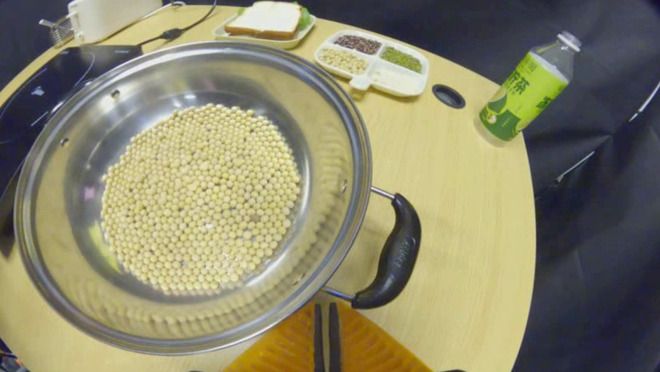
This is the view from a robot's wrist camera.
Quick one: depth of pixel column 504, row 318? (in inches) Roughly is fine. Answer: Approximately 8 in.
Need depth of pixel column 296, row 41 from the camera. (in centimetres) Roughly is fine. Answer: Approximately 36 cm.
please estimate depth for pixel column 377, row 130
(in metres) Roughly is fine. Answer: Approximately 0.30 m.
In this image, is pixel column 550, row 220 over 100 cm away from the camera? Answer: Nope.
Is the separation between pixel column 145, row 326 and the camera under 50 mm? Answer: Nope.
